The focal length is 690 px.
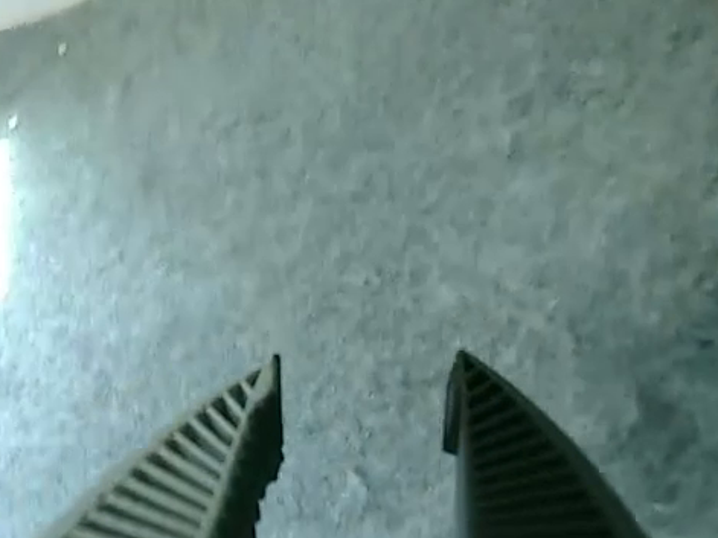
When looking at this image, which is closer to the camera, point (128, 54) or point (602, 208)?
point (602, 208)

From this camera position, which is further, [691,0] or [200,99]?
[200,99]

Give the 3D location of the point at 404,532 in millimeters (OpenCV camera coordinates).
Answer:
(16, 93, 246)

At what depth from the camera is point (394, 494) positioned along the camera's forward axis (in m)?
0.253

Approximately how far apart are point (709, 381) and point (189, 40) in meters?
0.358

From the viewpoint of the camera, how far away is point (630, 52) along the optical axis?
284 millimetres

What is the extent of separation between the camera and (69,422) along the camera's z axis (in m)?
0.344

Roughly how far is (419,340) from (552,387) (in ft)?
0.179

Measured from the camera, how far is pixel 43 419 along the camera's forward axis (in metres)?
0.354

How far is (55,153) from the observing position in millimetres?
455

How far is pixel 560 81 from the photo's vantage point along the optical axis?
0.965ft

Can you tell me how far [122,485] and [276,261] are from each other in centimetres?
23.4

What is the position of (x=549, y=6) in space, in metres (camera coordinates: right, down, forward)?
(0.087, -0.119, 0.314)

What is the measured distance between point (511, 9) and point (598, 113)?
7.8 centimetres

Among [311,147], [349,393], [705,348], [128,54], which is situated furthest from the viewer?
[128,54]

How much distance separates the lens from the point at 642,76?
0.909 ft

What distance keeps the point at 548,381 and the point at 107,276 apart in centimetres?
24.7

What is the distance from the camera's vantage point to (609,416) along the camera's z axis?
230mm

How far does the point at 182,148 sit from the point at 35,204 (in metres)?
0.120

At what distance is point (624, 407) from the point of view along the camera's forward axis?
0.753ft

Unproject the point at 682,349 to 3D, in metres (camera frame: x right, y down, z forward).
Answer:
(0.106, 0.026, 0.229)

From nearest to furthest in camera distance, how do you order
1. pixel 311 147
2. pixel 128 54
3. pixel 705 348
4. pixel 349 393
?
pixel 705 348
pixel 349 393
pixel 311 147
pixel 128 54

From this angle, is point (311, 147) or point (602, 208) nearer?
point (602, 208)
